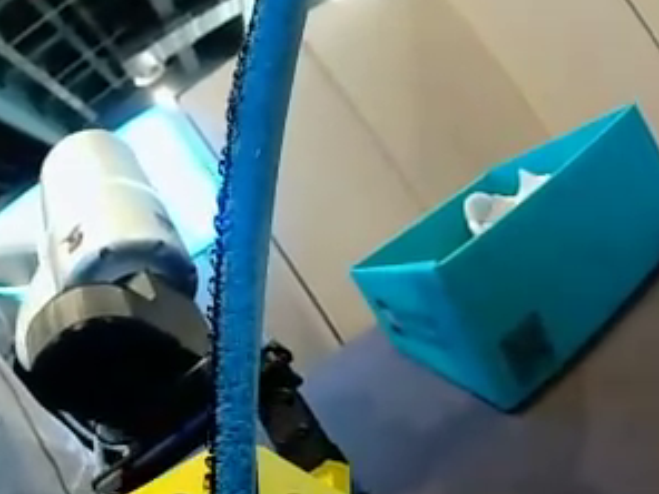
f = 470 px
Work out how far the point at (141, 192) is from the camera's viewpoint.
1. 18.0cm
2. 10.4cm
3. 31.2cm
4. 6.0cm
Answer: 3. 31.2cm
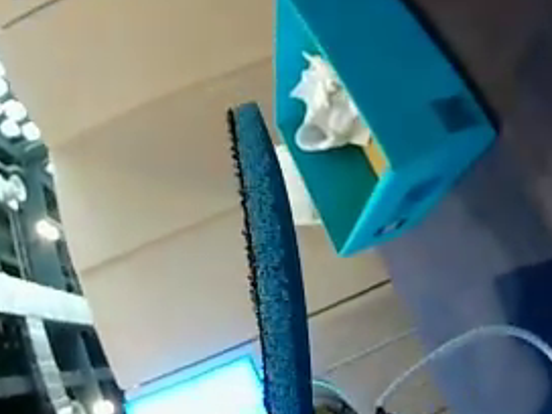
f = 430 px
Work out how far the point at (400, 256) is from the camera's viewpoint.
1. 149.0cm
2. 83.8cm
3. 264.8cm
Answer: 2. 83.8cm
